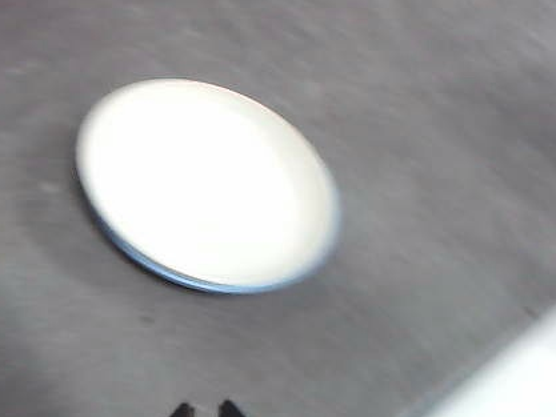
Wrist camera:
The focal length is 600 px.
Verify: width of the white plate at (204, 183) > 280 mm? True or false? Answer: False
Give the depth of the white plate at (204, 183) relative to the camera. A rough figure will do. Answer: 0.50 m
